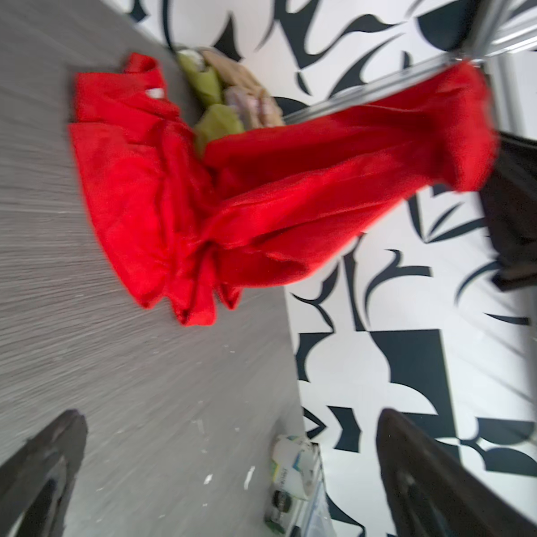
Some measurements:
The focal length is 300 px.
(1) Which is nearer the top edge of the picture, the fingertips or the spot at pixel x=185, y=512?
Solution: the fingertips
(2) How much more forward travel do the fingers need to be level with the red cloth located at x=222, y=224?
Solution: about 206 mm
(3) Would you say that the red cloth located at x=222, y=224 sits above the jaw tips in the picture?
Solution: yes
